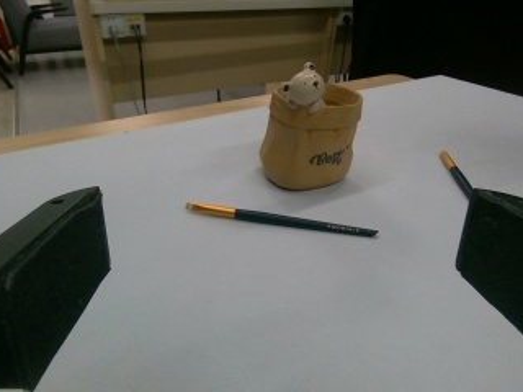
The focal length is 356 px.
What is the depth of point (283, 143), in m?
0.300
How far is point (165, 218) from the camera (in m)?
0.281
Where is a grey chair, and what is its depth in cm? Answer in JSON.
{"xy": [39, 27], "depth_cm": 316.4}
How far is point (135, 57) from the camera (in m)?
1.499
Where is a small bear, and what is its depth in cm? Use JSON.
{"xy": [304, 87], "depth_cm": 26.2}
